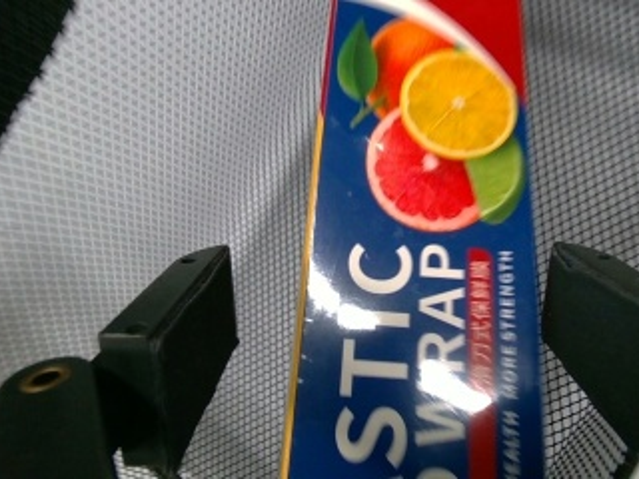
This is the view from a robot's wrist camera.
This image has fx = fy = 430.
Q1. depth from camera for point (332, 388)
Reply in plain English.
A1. Looks like 0.091 m.

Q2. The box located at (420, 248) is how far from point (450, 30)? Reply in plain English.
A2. Looks like 0.057 m.

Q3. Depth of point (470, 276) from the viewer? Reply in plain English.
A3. 0.093 m or so.

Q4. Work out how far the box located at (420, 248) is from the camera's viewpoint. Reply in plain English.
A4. 0.096 m.

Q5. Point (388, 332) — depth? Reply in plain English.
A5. The depth is 0.092 m.

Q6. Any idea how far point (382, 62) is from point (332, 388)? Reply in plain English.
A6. ~0.079 m

